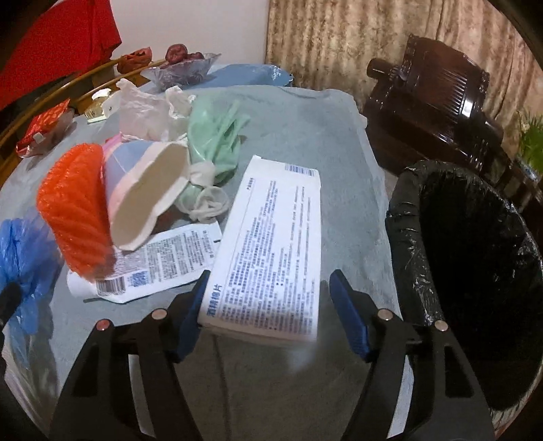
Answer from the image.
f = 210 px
Which object has the greater depth, the spot at pixel [310, 241] or the spot at pixel [291, 321]?
=> spot at pixel [310, 241]
How far off is the spot at pixel [374, 104] from the spot at pixel [266, 189]? [centimeters]
=> 114
Find the distance between the spot at pixel [440, 141] and the camera. [centimeters]
=> 74
How far off is the spot at pixel [266, 189] from whoever took this picture? [centimeters]
=> 14
the depth at the spot at pixel [287, 343]? [centimeters]
=> 8
